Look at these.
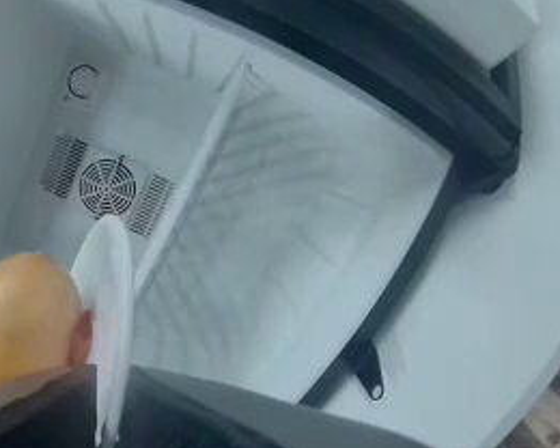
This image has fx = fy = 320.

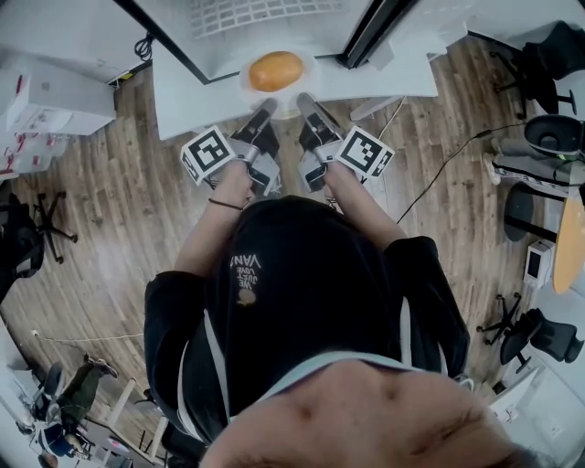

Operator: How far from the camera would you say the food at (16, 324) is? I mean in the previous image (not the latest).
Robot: 4.1 inches
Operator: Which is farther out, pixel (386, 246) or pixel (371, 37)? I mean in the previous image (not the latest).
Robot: Pixel (386, 246)
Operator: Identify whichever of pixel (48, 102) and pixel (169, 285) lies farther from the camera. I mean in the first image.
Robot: Pixel (169, 285)
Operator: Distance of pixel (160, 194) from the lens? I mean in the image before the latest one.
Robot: 16.4 inches
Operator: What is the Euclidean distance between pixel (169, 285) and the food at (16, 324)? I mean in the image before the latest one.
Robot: 14.0 inches
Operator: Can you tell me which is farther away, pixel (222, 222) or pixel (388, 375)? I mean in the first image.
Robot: Pixel (222, 222)
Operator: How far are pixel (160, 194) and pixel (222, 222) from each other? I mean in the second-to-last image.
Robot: 3.7 inches
